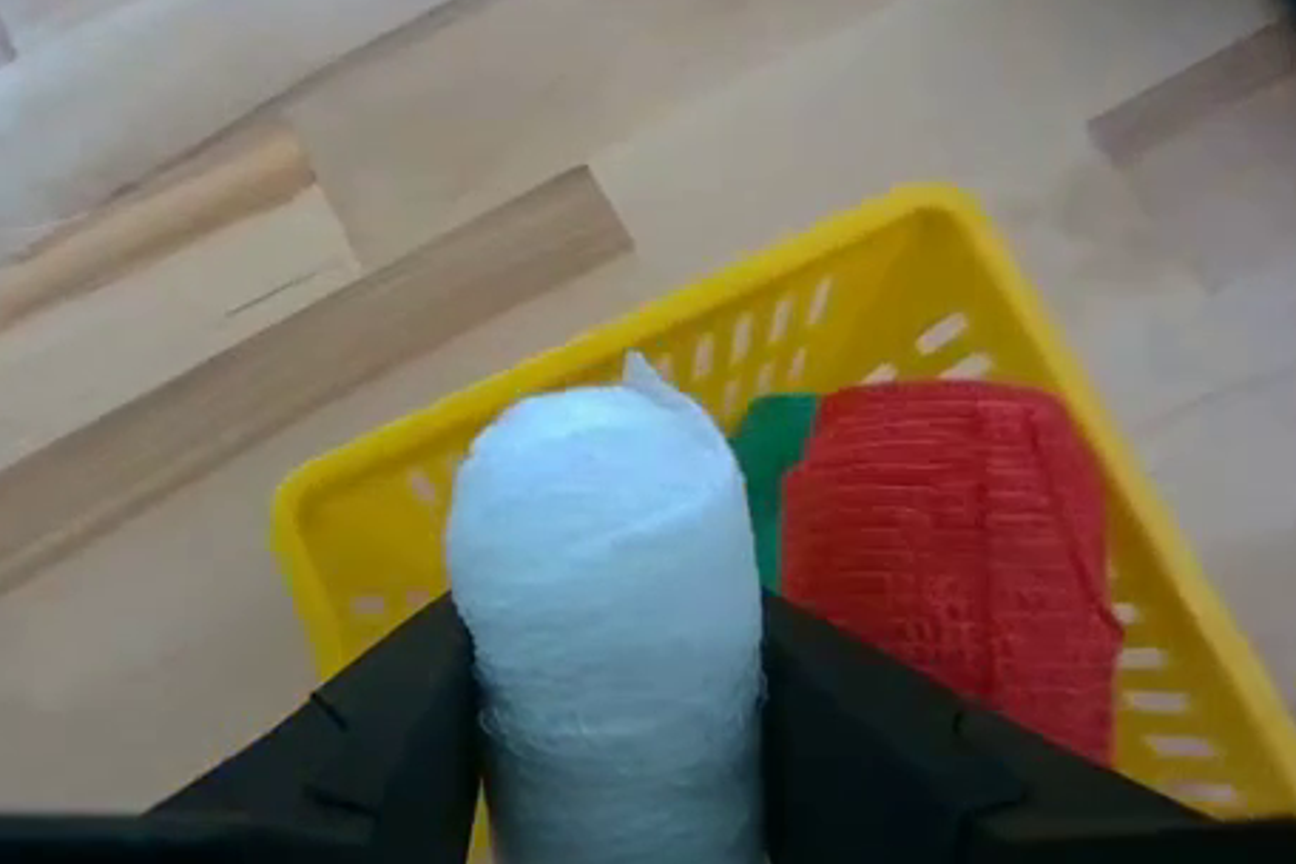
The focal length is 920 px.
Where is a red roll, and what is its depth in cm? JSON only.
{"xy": [947, 547], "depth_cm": 10.5}
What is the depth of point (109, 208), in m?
0.20
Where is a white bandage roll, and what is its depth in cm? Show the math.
Location: (606, 592)
Endpoints: (481, 688), (760, 648)
Size in pixels = sqrt((760 - 481)^2 + (688 - 648)^2) = 282 px
True size: about 2.7 cm
Depth = focal length * true size / size in pixels = 920 * 2.7 / 282 = 8.8 cm
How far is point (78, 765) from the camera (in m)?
0.18
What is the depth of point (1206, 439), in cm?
18.0
